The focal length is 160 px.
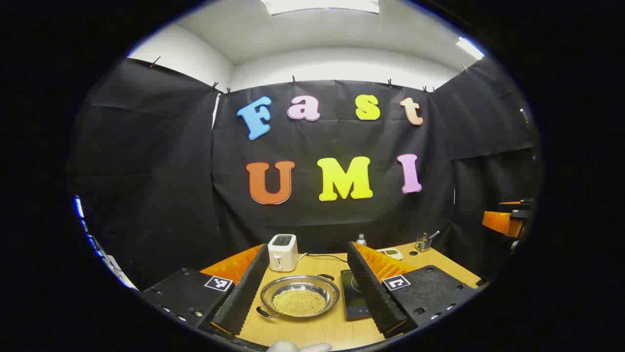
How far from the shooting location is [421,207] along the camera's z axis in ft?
2.720

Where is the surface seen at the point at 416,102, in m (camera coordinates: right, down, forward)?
(0.852, -0.702, 0.909)

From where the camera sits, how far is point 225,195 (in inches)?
36.24

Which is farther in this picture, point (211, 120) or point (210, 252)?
point (211, 120)

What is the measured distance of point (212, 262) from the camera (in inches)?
28.71

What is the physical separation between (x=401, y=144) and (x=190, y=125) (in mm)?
1450

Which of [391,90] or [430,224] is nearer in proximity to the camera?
[430,224]

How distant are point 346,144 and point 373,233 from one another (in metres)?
0.665

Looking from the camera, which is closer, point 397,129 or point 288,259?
point 288,259

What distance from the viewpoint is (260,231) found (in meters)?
0.906

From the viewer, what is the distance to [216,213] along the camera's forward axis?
887mm

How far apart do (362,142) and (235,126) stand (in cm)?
87.9

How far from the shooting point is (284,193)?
3.042 feet

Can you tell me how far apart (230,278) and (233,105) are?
4.135ft

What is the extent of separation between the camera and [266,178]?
3.081ft

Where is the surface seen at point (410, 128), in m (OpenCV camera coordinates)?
(0.728, -0.418, 0.918)

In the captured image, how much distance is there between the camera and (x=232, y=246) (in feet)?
2.963

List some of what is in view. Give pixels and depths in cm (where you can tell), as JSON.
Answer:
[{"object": "white toaster", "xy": [282, 252], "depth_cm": 58.7}, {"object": "induction cooktop", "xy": [355, 295]}, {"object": "pot", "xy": [300, 296], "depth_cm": 42.2}, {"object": "wooden table", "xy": [312, 330]}]
